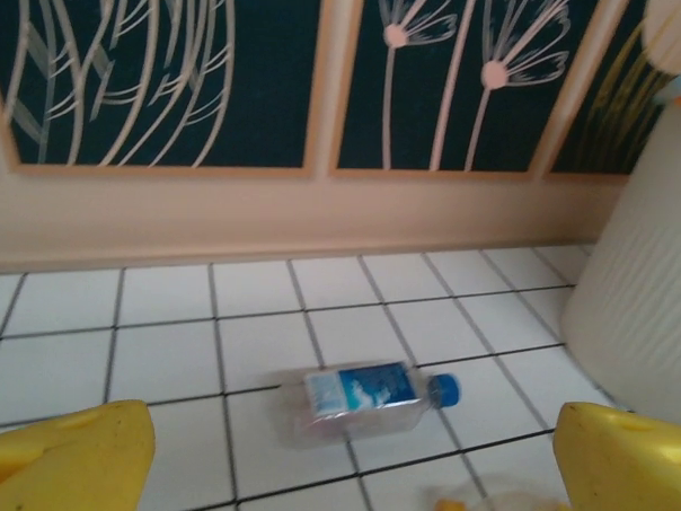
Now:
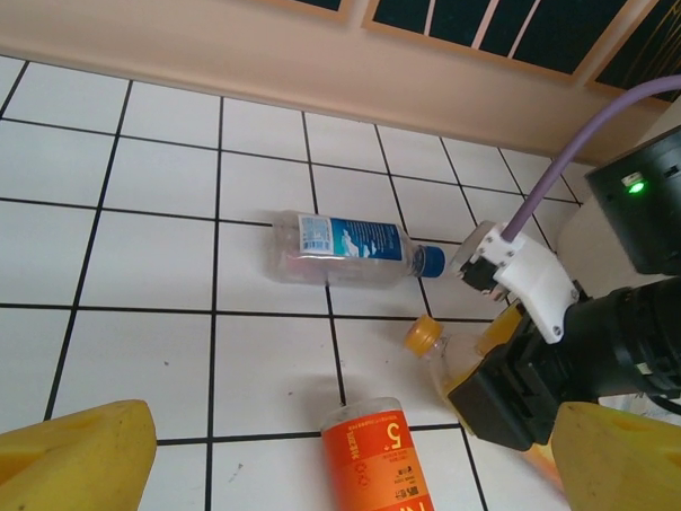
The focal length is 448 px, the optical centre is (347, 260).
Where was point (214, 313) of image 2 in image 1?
[236, 502]
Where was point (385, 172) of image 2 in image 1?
[379, 301]
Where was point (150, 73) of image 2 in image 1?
[139, 256]
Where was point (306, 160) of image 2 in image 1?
[300, 309]
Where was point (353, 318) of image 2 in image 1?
[382, 471]
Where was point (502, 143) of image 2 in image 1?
[482, 245]
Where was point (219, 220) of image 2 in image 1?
[226, 394]
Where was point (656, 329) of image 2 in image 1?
moved
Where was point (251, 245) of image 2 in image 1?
[263, 414]
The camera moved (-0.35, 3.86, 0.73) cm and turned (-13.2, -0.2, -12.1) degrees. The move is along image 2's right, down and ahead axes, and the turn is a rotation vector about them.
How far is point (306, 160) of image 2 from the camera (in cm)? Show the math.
Same point in image 1: (300, 309)
Lens distortion: small
Corrected for the turn = (300, 309) rotated by (13.2, 0.2, 12.1) degrees = (303, 195)
Disparity in y = 195 − 160 = 35 px
Pixels from centre = 195 − 260 = -65 px
Depth = (focal length × move down − pixels from centre × move ahead) ÷ disparity = (448 × 3.86 − (-65) × 0.73) ÷ 35 = (1729.28 − (-47.45)) ÷ 35 = 1776.73 ÷ 35 = 50.8 cm
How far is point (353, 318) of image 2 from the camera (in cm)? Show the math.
Same point in image 1: (382, 471)
Lens distortion: small
Corrected for the turn = (382, 471) rotated by (13.2, 0.2, 12.1) degrees = (350, 359)
Disparity in y = 359 − 318 = 41 px
Pixels from centre = 359 − 260 = 99 px
Depth = (focal length × move down − pixels from centre × move ahead) ÷ disparity = (448 × 3.86 − 99 × 0.73) ÷ 41 = (1729.28 − 72.27) ÷ 41 = 1657.01 ÷ 41 = 40.4 cm
